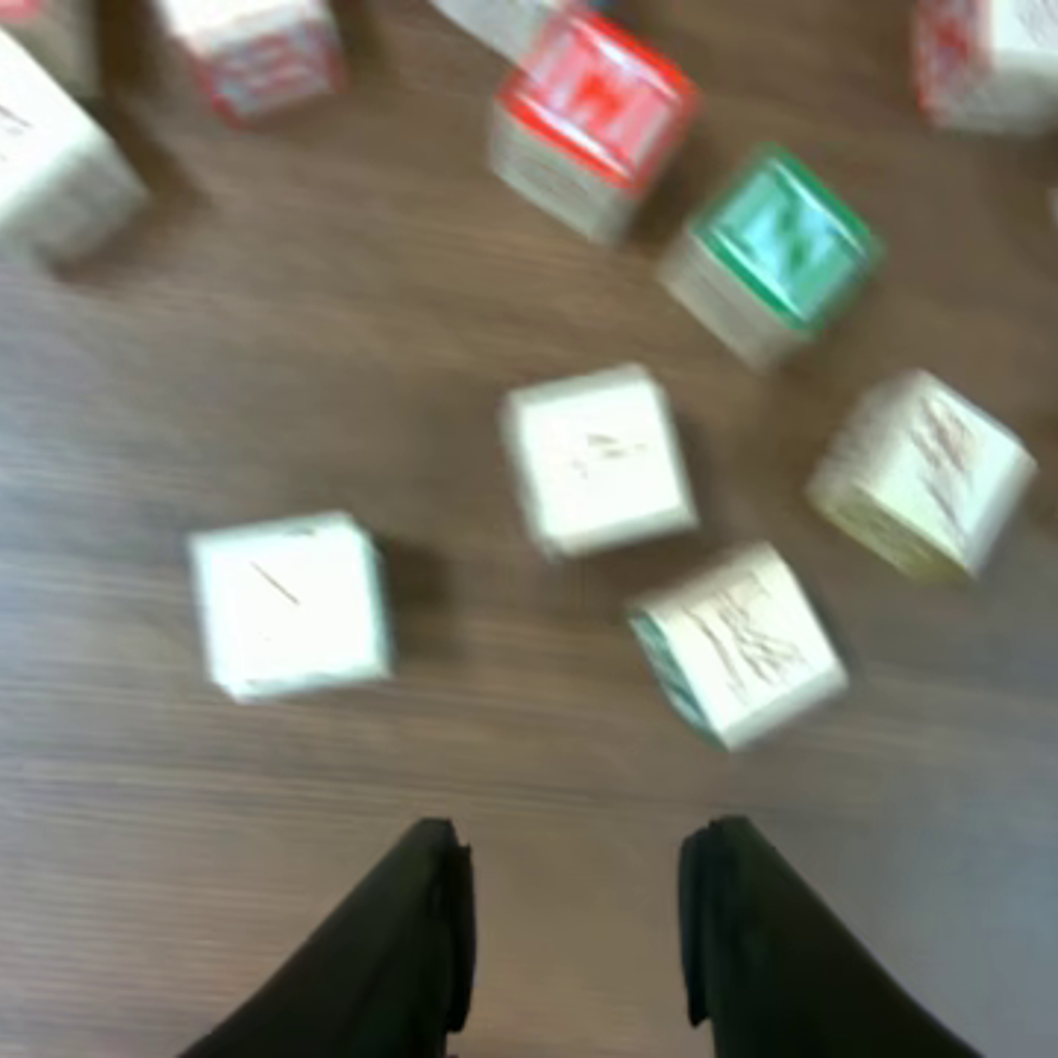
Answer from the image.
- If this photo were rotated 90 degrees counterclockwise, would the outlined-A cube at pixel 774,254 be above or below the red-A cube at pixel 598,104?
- Above.
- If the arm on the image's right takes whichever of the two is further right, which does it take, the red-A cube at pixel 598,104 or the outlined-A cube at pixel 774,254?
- The outlined-A cube.
